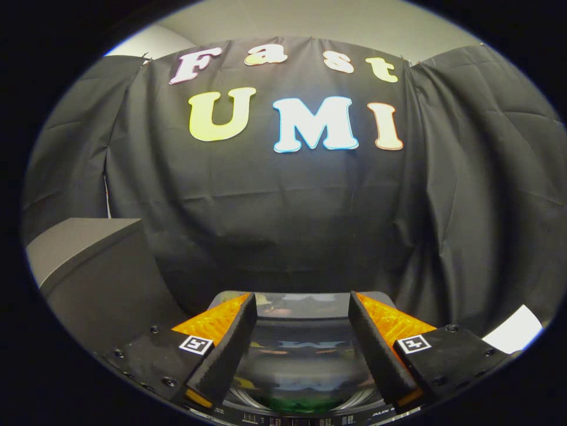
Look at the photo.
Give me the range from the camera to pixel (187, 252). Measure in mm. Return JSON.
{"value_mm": 821}
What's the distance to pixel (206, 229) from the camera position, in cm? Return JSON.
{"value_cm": 81.3}
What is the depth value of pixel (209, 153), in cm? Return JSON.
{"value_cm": 77.3}
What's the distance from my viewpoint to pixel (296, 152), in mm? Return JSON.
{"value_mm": 781}
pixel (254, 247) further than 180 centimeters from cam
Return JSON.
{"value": false}
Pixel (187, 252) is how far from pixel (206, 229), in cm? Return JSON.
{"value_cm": 17.3}
